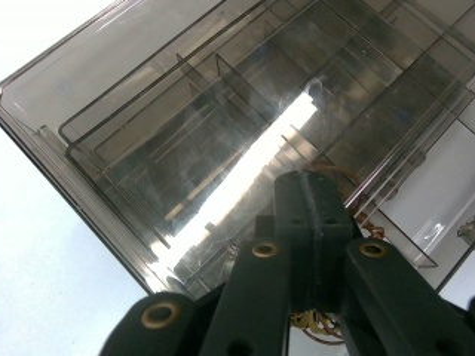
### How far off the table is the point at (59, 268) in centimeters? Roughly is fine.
Its height is 0 centimetres.

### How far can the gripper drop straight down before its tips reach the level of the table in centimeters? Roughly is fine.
I'd estimate 10 centimetres.

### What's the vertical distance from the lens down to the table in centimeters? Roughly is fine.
The camera is at 21 centimetres.

